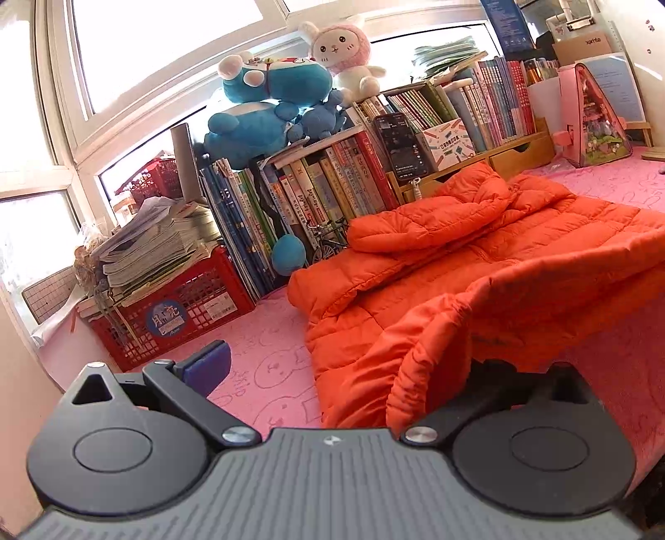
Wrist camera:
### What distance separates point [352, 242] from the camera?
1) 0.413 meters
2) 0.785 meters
1) 0.413 meters

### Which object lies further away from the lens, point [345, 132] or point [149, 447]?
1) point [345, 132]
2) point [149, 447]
1) point [345, 132]

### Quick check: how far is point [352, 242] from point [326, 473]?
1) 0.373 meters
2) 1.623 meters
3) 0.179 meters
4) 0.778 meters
1) 0.373 meters

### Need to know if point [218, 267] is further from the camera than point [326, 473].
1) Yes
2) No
1) Yes

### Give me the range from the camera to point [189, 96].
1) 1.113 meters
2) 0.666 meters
2) 0.666 meters

